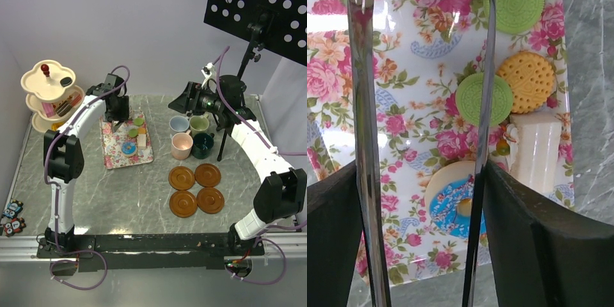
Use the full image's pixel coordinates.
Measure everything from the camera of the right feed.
How much jaw opening does the orange biscuit at (526, 81) require? I need it in mm.
=> 37 mm.
Distance of the blue-iced doughnut at (449, 208) from the lens? I need it in mm.
=> 239 mm.
